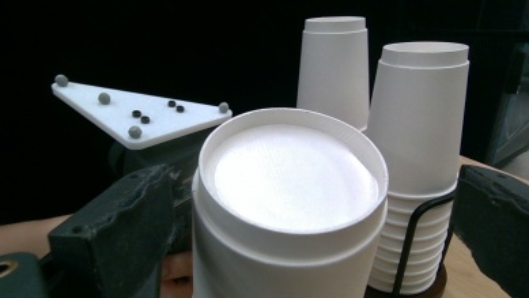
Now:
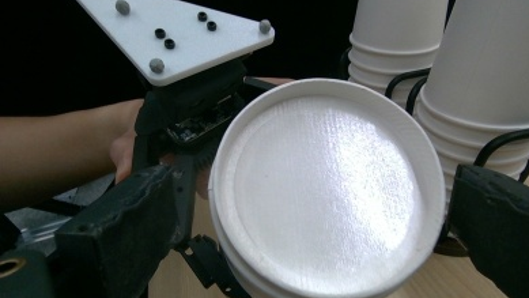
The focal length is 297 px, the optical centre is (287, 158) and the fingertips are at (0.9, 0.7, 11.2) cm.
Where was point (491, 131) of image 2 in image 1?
[416, 200]
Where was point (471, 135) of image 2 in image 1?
[401, 204]
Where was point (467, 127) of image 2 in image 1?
[397, 198]
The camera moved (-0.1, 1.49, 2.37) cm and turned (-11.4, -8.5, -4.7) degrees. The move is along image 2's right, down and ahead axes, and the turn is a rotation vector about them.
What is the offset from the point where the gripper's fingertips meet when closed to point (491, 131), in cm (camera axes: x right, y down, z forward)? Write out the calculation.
Same point in image 1: (416, 200)
Lens distortion: small
Corrected for the turn = (416, 200) rotated by (11.4, 8.5, 4.7) degrees = (469, 155)
Shift in y = 155 - 131 = 24 px
Pixels from centre = 155 - 158 = -3 px
Depth = (focal length × move down - pixels from centre × move ahead) / shift = (297 × 1.49 - (-3) × 2.37) / 24 = (442.53 - (-7.11)) / 24 = 449.64 / 24 = 18.7 cm
Right of the camera ≈ 13.0 cm
Down from the camera ≈ -1.8 cm
Offset = (right, down, depth) - fingertips = (13.0, -1.8, 18.7) - (0.9, 0.7, 11.2) = (12.1, -2.5, 7.5) cm
Would closing now pinch that exact spot? no
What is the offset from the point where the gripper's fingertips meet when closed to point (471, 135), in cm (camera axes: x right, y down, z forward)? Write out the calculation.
Same point in image 1: (401, 204)
Lens distortion: small
Corrected for the turn = (401, 204) rotated by (11.4, 8.5, 4.7) degrees = (451, 157)
Shift in y = 157 - 135 = 22 px
Pixels from centre = 157 - 158 = -1 px
Depth = (focal length × move down - pixels from centre × move ahead) / shift = (297 × 1.49 - (-1) × 2.37) / 22 = (442.53 - (-2.37)) / 22 = 444.9 / 22 = 20.2 cm
Right of the camera = (x - centre x) × depth / focal length = (471 - 287) × 20.2 / 297 = 12.5 cm
Down from the camera = (y - centre y) × depth / focal length = (135 - 158) × 20.2 / 297 = -1.6 cm
Offset = (right, down, depth) - fingertips = (12.5, -1.6, 20.2) - (0.9, 0.7, 11.2) = (11.6, -2.3, 9.0) cm
Would closing now pinch that exact spot? no
